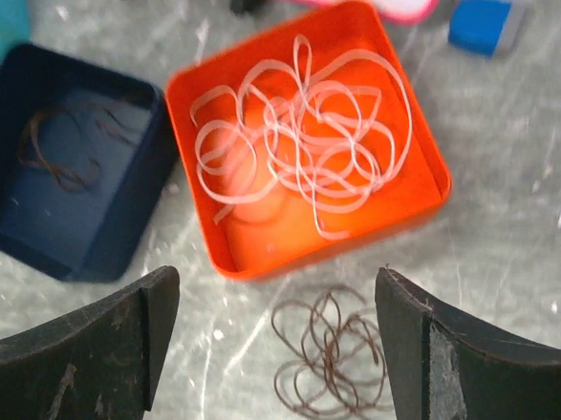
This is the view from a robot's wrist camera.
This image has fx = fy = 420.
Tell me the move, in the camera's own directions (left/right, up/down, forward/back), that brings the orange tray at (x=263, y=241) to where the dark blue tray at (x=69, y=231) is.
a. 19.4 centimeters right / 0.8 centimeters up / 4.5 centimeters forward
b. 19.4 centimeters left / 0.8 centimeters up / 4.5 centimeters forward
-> b
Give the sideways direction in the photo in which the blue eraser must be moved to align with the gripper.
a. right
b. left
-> b
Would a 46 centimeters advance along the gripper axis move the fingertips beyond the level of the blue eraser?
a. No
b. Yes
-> b
